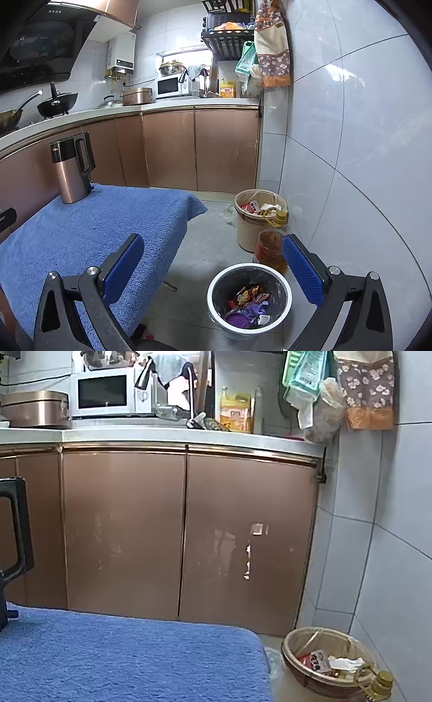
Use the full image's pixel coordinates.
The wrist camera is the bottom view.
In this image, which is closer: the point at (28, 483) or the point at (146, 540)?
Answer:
point at (28, 483)
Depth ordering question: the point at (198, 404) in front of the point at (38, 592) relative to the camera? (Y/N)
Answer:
N
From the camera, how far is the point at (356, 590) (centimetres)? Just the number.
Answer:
111.2
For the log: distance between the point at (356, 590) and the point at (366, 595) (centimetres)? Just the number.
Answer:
5.8
